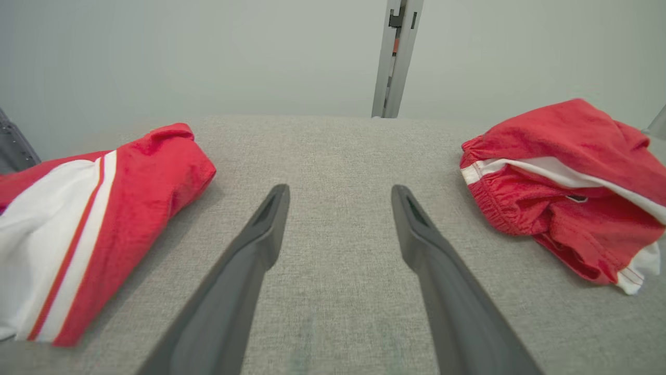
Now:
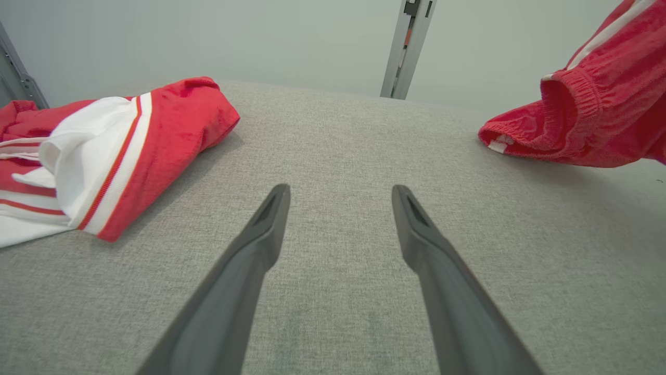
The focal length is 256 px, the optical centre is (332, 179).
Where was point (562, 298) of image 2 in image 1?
[599, 359]
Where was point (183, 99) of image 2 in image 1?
[151, 157]
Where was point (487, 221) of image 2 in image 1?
[504, 266]
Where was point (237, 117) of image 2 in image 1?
[213, 170]
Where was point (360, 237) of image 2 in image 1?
[360, 307]
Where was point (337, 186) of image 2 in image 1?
[330, 241]
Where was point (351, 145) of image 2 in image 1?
[344, 184]
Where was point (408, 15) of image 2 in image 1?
[393, 28]
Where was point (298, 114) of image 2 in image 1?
[284, 152]
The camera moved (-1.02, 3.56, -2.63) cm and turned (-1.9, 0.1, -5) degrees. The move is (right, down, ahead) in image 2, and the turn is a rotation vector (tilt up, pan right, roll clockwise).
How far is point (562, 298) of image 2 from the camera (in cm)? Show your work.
Match in image 1: (599, 359)
Lens distortion: too large to triangulate
Depth ≈ 17.8 cm
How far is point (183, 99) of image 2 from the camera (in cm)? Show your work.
Match in image 1: (151, 157)
Lens distortion: small
With the camera's turn undone = (151, 157) rotated by (1.9, -0.1, 5) degrees = (153, 133)
Disparity in y = 133 - 99 = 34 px
Pixels from centre = 133 - 179 = -46 px
Depth = (focal length × move down - pixels from centre × move ahead) / disparity = (256 × 3.56 - (-46) × (-2.63)) / 34 = (911.36 - 120.98) / 34 = 790.38 / 34 = 23.2 cm
